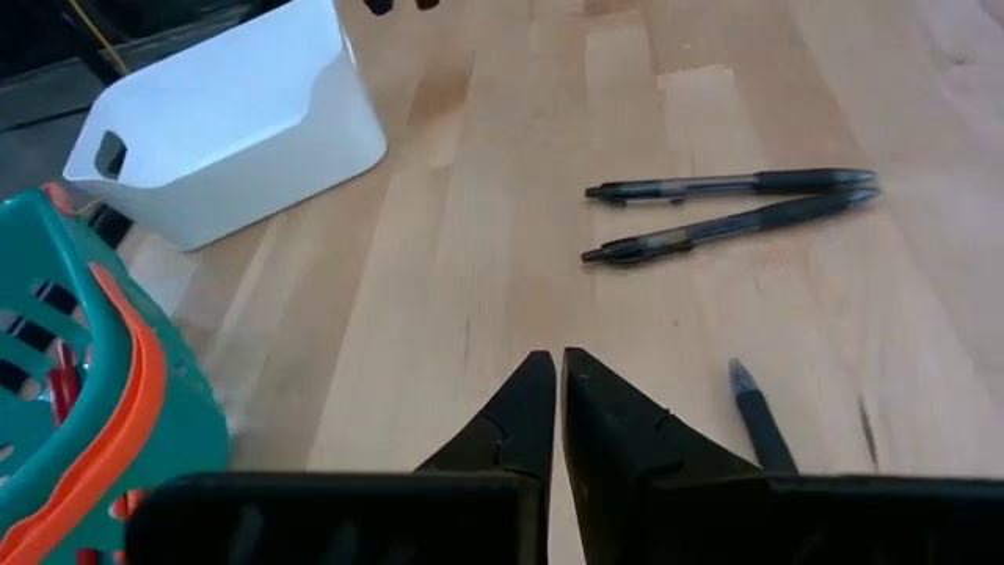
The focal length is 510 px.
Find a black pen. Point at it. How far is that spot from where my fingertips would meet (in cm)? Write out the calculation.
Where the fingertips would meet: at (553, 377), depth ≈ 11.0 cm
Black pen: at (632, 250), depth ≈ 25.7 cm
Forward = object depth − fingertip depth = 25.7 − 11.0 = 14.7 cm
Right of the fingertips ≈ 5.4 cm
Down from the fingertips ≈ -3.8 cm
Straight-line distance = √(forward² + right² + down²) = √(14.7² + 5.4² + (-3.8)²) = 16.1 cm
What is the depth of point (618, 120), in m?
0.33
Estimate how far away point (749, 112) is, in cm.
30.4
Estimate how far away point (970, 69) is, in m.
0.28
